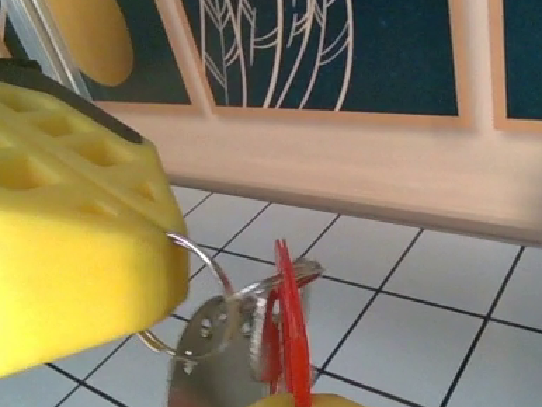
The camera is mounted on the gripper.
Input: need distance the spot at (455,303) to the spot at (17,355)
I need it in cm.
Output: roughly 42.8 cm
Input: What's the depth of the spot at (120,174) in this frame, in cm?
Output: The spot at (120,174) sits about 10.4 cm away.
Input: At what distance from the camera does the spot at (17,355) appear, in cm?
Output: Around 8.7 cm.
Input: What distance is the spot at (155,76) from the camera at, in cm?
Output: The depth is 73.0 cm.
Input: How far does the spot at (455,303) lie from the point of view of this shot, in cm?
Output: Looks like 46.2 cm.
